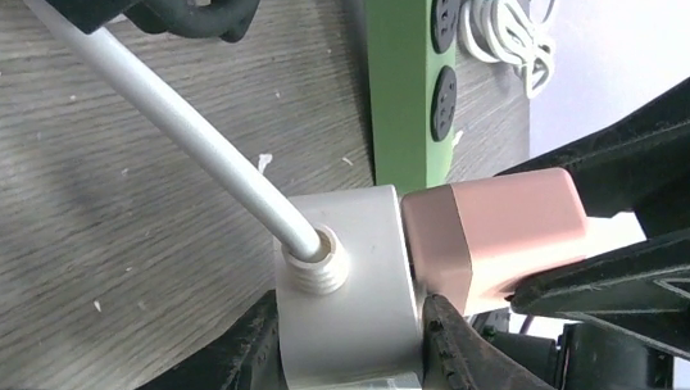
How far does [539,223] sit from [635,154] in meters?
0.04

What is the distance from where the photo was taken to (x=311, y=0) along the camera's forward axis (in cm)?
23.2

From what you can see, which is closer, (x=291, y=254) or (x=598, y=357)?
(x=291, y=254)

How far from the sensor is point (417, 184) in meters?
0.28

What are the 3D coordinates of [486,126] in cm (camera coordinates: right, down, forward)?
(12.4, -5.9, 48.6)

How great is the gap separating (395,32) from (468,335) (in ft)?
0.53

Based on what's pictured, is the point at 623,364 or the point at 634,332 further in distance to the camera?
the point at 623,364

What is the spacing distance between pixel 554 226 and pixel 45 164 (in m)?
0.12

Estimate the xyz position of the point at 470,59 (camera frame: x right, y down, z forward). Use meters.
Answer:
(0.096, -0.102, 0.429)

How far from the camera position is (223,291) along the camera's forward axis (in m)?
0.19

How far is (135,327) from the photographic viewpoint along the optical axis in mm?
156

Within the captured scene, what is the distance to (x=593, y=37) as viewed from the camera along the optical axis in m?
0.63

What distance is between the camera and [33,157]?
0.428 ft

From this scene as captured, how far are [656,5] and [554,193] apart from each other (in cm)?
57.0

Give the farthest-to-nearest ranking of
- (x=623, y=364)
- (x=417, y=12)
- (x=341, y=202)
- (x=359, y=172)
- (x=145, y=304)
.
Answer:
(x=623, y=364)
(x=359, y=172)
(x=417, y=12)
(x=145, y=304)
(x=341, y=202)

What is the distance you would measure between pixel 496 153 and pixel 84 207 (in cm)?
43.6

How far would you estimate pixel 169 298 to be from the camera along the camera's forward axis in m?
0.17

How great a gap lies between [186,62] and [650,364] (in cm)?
39.2

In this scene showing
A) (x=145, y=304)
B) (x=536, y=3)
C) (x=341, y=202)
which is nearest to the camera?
(x=341, y=202)

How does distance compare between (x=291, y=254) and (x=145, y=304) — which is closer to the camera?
(x=291, y=254)

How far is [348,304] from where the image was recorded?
0.393 ft

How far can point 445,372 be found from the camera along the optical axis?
0.09m

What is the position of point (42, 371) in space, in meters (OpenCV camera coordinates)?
(-0.073, 0.043, 0.132)
